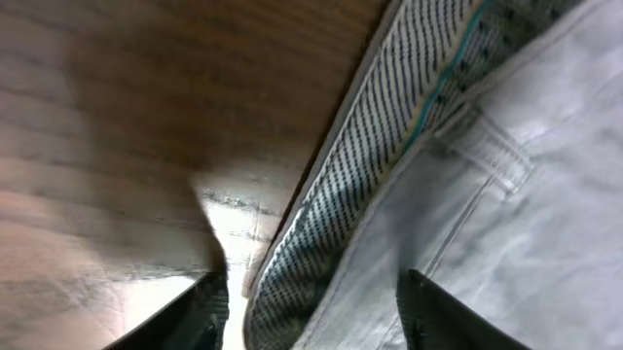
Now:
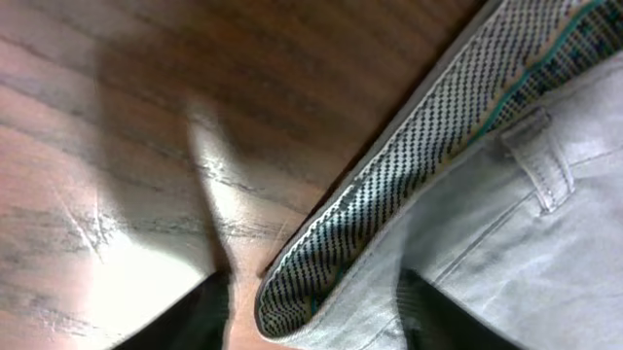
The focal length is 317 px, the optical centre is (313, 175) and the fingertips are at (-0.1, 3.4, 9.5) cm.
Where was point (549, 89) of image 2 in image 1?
[469, 86]
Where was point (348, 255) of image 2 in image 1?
[320, 271]
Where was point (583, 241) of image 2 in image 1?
[558, 215]
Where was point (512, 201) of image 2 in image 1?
[473, 190]
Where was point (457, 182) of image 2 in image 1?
[408, 185]
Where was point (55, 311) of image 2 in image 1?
out of view
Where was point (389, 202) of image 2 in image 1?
[343, 217]
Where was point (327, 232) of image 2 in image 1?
[293, 254]
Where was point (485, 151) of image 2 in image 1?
[425, 150]
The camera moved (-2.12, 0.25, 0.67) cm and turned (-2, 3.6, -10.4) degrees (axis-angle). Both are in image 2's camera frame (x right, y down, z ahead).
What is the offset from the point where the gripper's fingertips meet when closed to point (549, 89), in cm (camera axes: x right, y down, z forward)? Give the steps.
Match in image 1: (469, 86)
Lens distortion: small
Without the rotation = (469, 86) rotated by (2, -3.6, 10.4) degrees = (460, 104)
Shift in x = 460 − 549 = -89 px
Pixels from centre = 460 − 313 = 147 px
Depth = (focal length × move right − pixels from centre × move ahead) ÷ shift = (317 × (-2.12) − 147 × 0.67) ÷ (-89) = (-672.04 − 98.49) ÷ (-89) = -770.53 ÷ (-89) = 8.7 cm
Right of the camera = (x − centre x) × depth ÷ focal length = (549 − 313) × 8.7 ÷ 317 = 6.5 cm
Down from the camera = (y − centre y) × depth ÷ focal length = (89 − 175) × 8.7 ÷ 317 = -2.4 cm
From the fingertips = (right, down, depth) − fingertips = (6.5, -2.4, 8.7) − (-0.1, 3.4, 9.5) = (6.6, -5.8, -0.8) cm
Between the fingers? no
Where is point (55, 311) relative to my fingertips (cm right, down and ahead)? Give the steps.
Match in image 1: out of view, so can't triangulate
Estimated depth ≈ 8.9 cm
Right of the camera = (x − centre x) × depth ÷ focal length = (55 − 313) × 8.9 ÷ 317 = -7.2 cm
Down from the camera = (y − centre y) × depth ÷ focal length = (311 − 175) × 8.9 ÷ 317 = 3.8 cm
From the fingertips = (right, down, depth) − fingertips = (-7.2, 3.8, 8.9) − (-0.1, 3.4, 9.5) = (-7.1, 0.4, -0.6) cm
Between the fingers? no
